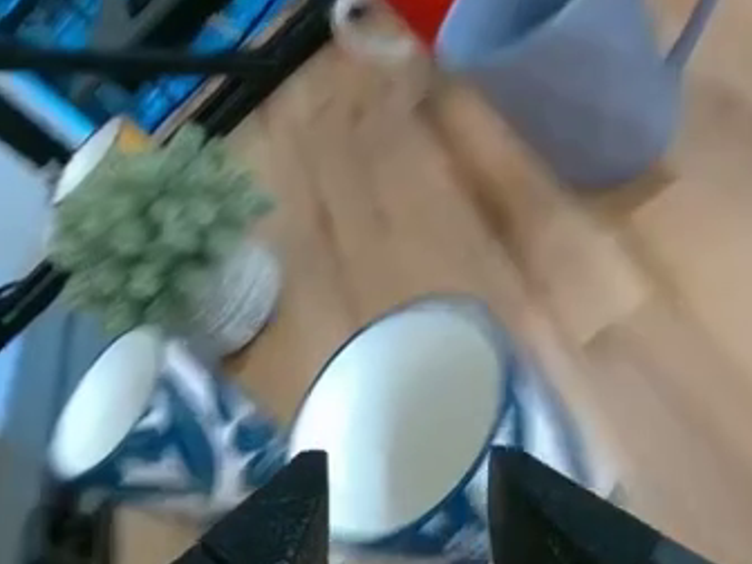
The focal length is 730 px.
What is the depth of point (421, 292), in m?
0.41
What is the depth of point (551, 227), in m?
0.37
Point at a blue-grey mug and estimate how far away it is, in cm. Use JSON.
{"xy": [547, 30], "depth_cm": 29.2}
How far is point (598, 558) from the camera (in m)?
0.07
